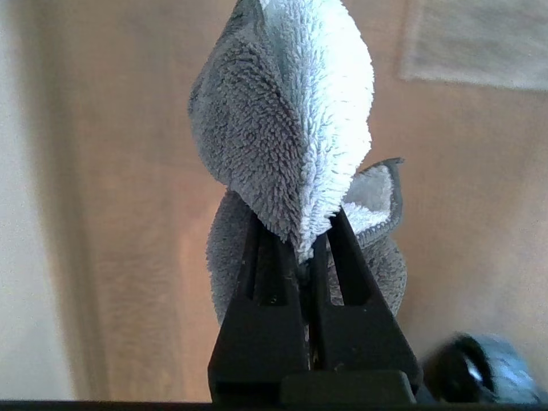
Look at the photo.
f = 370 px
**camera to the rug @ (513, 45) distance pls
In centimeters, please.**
It's 42.7 centimeters away.

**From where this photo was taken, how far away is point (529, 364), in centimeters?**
The camera is 62.8 centimeters from point (529, 364).

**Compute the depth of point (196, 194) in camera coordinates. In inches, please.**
The camera is 19.9 inches from point (196, 194).

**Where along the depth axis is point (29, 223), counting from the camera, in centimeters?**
That's 41.5 centimeters.

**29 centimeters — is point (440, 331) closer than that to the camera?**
no

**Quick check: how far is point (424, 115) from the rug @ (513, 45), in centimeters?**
Straight line: 11.5 centimeters.

